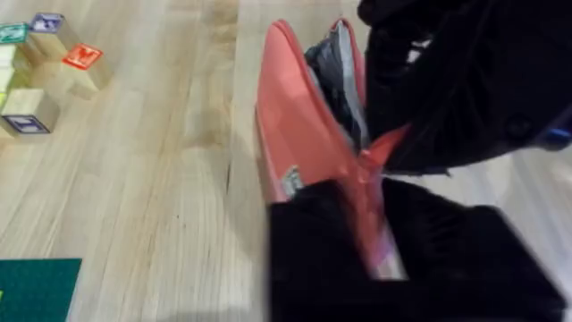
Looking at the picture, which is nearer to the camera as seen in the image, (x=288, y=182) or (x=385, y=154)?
(x=385, y=154)

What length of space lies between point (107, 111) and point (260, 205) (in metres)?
0.187

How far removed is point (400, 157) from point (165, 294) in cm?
20.3

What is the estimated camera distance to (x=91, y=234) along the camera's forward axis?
0.269 m

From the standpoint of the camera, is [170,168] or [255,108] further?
[255,108]

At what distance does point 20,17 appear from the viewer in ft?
1.292

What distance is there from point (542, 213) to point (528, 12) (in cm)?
28.9

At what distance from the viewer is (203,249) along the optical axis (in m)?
0.268

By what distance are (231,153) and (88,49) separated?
0.182m

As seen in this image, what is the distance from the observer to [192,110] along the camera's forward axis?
1.108 ft

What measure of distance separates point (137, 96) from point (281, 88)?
191 mm

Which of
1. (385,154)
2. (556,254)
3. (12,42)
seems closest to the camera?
(385,154)

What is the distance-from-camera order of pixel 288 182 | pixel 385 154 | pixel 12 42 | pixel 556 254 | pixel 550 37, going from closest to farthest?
pixel 550 37
pixel 385 154
pixel 288 182
pixel 556 254
pixel 12 42

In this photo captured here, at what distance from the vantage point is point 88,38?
1.253 feet

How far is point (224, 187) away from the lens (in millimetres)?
297

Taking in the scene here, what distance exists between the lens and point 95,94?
1.119 feet

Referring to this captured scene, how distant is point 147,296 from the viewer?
0.816 feet

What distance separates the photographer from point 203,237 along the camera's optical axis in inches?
10.77

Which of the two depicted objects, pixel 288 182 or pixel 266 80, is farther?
pixel 266 80

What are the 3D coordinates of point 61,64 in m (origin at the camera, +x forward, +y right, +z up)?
(0.359, -0.246, 0.110)

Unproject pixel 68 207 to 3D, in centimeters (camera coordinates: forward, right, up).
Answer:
(28.0, -18.5, -3.7)

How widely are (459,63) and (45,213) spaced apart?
31.9 centimetres

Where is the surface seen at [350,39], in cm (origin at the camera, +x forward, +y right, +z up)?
(25.4, 5.3, 9.7)
